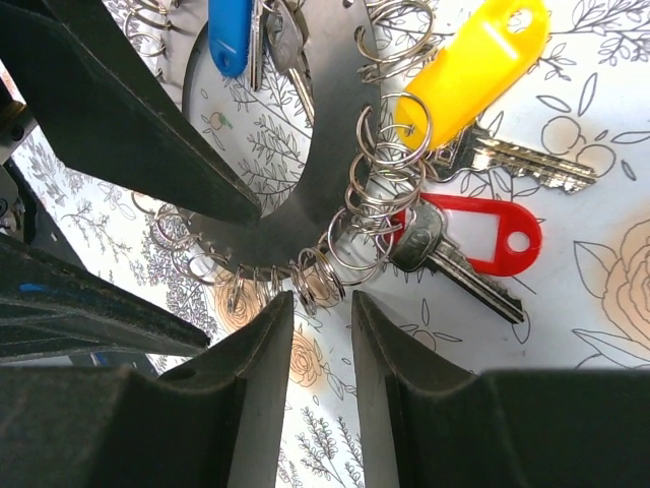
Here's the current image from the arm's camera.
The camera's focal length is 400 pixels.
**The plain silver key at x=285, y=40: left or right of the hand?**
left

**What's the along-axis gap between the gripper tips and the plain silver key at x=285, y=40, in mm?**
69

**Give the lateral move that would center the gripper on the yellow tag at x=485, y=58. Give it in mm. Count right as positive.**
44

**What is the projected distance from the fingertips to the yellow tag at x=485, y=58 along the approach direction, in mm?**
25

